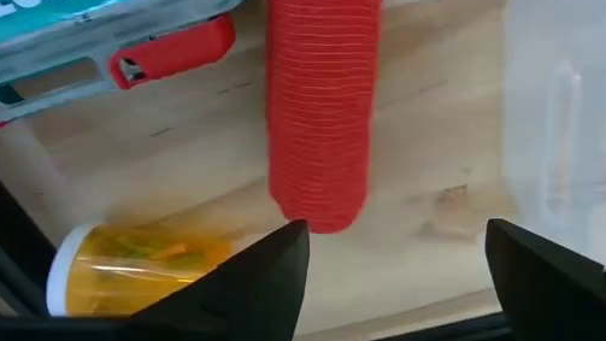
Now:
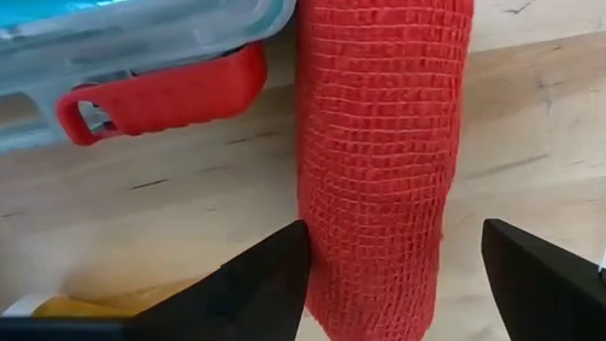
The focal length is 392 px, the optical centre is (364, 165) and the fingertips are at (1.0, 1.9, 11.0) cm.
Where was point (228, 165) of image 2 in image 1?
[219, 110]
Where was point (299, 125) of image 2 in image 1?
[268, 72]
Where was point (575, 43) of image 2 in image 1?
out of view
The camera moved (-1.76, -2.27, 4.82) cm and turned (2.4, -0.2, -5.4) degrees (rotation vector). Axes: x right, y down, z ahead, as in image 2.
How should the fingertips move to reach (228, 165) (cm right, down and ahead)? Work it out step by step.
Match in image 1: (219, 110)
Lens distortion: small
Without the rotation = (219, 110) rotated by (-2.4, 0.2, 5.4) degrees = (226, 113)
Disparity in y = 113 - 165 = -52 px
Pixels from centre = 113 - 165 = -52 px
Depth = (focal length * move down - pixels from centre * move ahead) / disparity = (392 * (-2.27) - (-52) * 4.82) / (-52) = (-889.84 - (-250.64)) / (-52) = -639.2 / (-52) = 12.3 cm
Right of the camera = (x - centre x) * depth / focal length = (228 - 364) * 12.3 / 392 = -4.3 cm
Down from the camera = (y - centre y) * depth / focal length = (165 - 165) * 12.3 / 392 = 0.0 cm
From the fingertips = (right, down, depth) - fingertips = (-4.3, 0.0, 12.3) - (1.0, 1.9, 11.0) = (-5.3, -1.9, 1.3) cm
Would the fingertips close on that exact spot? no
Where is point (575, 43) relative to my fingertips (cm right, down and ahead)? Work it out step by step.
Match in image 1: out of view, so can't triangulate
Depth by eye ≈ 10.5 cm
Right of the camera = (x - centre x) * depth / focal length = (575 - 364) * 10.5 / 392 = 5.7 cm
Down from the camera = (y - centre y) * depth / focal length = (43 - 165) * 10.5 / 392 = -3.3 cm
From the fingertips = (right, down, depth) - fingertips = (5.7, -3.3, 10.5) - (1.0, 1.9, 11.0) = (4.7, -5.2, -0.5) cm
Would the fingertips close on that exact spot? no
